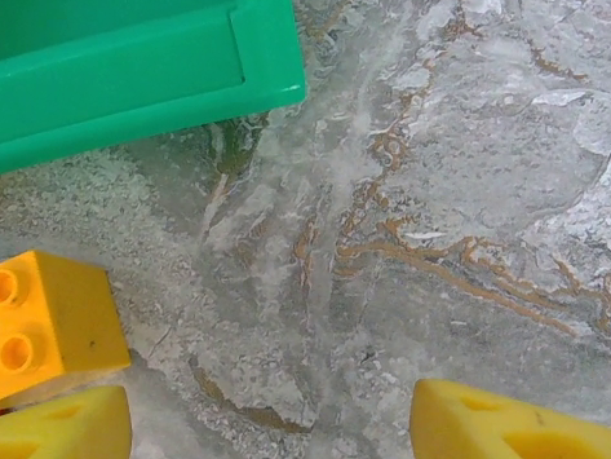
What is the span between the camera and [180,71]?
0.126 m

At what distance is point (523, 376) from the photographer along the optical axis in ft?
0.460

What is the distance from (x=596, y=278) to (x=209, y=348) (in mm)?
110

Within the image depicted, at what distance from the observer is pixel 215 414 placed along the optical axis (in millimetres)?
145

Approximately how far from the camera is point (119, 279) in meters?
0.155

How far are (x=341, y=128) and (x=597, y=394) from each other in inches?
3.97

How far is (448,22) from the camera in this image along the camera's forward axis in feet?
0.535

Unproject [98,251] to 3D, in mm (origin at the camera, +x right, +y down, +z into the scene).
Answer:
(-67, 7, 158)

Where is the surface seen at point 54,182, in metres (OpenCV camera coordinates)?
(-0.085, -0.016, 0.164)

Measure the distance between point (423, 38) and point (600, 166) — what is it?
0.212 feet

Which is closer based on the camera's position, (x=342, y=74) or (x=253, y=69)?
(x=253, y=69)

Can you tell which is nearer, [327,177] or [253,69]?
[253,69]

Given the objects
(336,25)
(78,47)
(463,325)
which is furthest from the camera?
(336,25)

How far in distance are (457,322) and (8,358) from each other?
11.6cm

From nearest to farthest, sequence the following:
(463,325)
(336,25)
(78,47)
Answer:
(78,47)
(463,325)
(336,25)

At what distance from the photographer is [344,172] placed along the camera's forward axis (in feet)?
0.512

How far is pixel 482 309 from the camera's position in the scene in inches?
5.69

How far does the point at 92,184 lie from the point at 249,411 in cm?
8.9

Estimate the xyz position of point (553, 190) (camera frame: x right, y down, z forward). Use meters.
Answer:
(0.071, -0.011, 0.149)

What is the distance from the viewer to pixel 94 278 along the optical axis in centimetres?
14.6

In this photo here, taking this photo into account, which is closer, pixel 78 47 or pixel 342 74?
pixel 78 47

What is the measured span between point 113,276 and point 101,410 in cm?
8.4

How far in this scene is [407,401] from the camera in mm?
141
